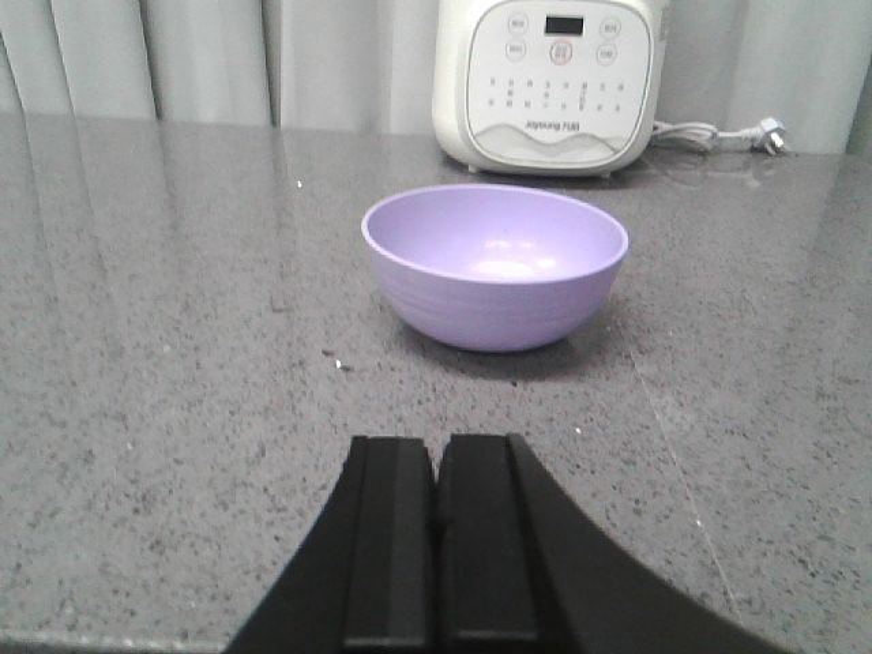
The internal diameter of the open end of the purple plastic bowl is 13.1 cm.
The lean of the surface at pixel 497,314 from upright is 17°.
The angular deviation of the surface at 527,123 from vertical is 1°.
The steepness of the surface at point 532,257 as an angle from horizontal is 45°.
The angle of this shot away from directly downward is 61°.
